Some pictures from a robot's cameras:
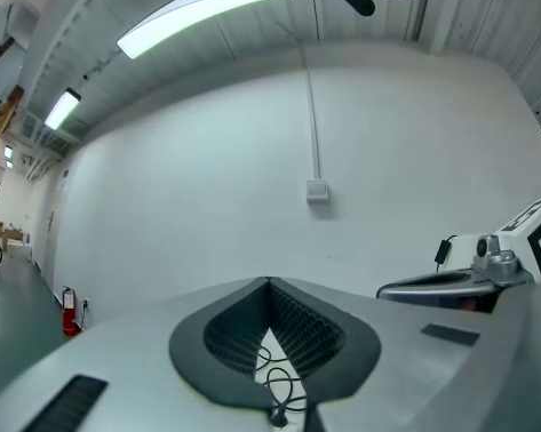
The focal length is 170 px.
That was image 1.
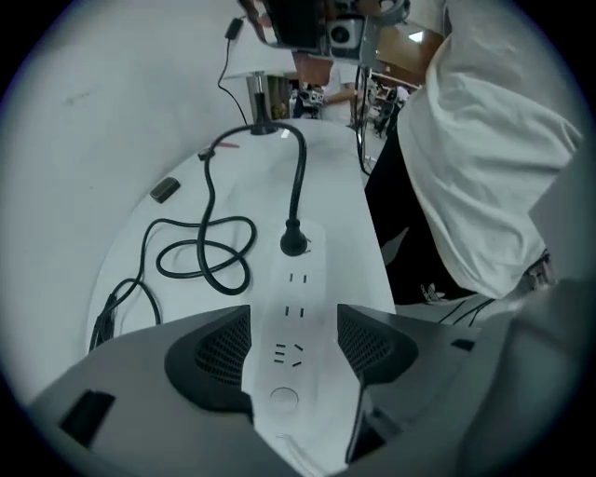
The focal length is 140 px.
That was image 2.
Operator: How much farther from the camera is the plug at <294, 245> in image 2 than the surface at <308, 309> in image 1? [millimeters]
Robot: 90 mm
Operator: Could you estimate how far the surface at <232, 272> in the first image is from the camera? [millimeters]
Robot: 758 mm
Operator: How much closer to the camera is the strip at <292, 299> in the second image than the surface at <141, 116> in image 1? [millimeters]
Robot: 1209 mm
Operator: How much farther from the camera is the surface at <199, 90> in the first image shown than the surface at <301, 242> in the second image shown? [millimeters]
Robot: 981 mm
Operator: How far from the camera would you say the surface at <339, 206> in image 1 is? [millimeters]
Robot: 692 mm
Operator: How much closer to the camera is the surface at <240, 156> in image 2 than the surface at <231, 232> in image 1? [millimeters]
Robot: 452 mm
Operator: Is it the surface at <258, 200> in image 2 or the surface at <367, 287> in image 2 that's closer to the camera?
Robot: The surface at <367, 287> in image 2
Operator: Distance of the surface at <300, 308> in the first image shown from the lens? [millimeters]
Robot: 81 mm
